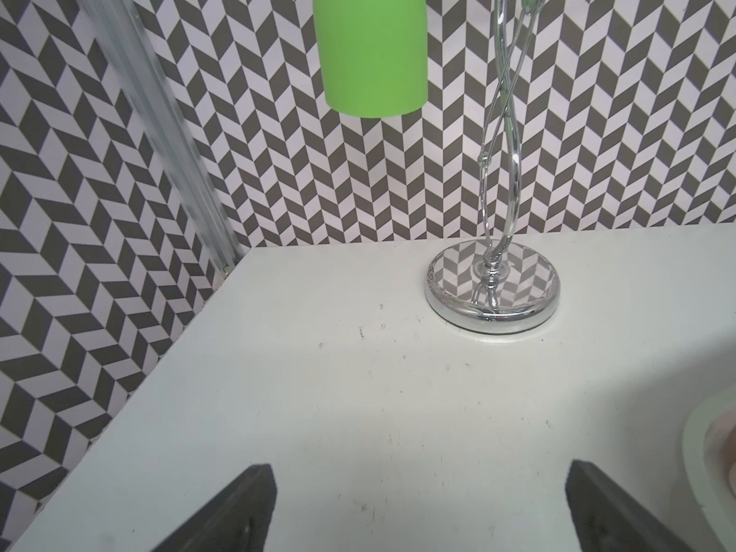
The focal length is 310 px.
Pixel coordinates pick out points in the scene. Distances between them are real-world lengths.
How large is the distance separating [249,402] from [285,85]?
0.335 metres

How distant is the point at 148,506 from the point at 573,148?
541 mm

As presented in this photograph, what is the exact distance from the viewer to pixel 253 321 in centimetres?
34.3

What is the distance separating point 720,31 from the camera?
1.030ft

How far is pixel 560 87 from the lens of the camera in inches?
13.92

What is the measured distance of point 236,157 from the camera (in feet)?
1.434

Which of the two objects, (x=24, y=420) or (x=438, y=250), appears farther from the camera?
(x=438, y=250)

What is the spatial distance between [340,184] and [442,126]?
0.504 feet

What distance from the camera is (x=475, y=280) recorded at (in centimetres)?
32.2

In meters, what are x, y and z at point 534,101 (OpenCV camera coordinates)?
(0.203, -0.198, 0.365)

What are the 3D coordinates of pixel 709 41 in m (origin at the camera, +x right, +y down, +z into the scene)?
(0.376, -0.243, 0.319)

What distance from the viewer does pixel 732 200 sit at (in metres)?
0.403

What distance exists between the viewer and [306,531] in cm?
18.7

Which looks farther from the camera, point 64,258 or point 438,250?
point 438,250

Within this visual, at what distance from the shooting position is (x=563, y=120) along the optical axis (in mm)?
372

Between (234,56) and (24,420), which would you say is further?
(234,56)

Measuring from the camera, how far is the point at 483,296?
305 millimetres

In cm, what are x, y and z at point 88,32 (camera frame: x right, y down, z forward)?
(-28.4, -23.2, 33.7)

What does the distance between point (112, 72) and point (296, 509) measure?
0.452 metres

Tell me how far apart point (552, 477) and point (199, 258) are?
0.494 m

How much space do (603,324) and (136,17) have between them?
56.3 cm

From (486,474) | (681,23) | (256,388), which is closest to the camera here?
(486,474)

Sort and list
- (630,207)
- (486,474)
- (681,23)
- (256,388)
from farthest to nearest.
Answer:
1. (630,207)
2. (681,23)
3. (256,388)
4. (486,474)
